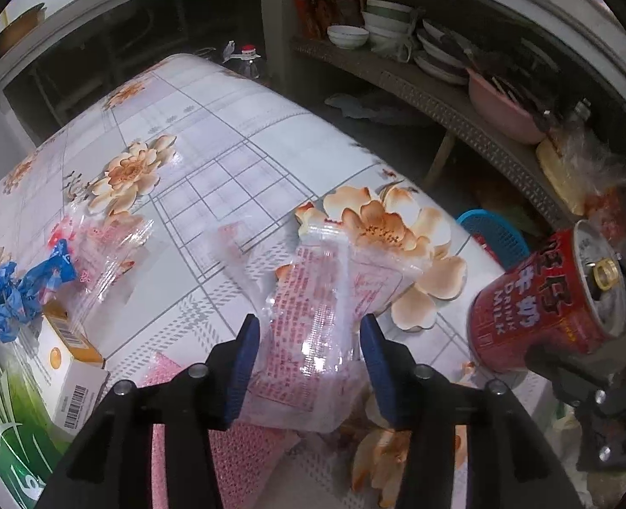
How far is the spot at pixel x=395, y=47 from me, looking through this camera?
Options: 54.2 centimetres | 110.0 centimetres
54.2 centimetres
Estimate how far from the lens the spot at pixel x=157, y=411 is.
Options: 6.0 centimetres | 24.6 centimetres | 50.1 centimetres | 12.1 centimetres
6.0 centimetres
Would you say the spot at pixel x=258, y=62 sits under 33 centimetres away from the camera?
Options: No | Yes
No
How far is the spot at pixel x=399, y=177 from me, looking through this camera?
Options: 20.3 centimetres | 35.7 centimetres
20.3 centimetres
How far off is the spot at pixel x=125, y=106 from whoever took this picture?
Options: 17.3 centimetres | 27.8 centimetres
27.8 centimetres
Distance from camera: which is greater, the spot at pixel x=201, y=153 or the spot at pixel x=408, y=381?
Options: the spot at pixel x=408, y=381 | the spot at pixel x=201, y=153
the spot at pixel x=201, y=153
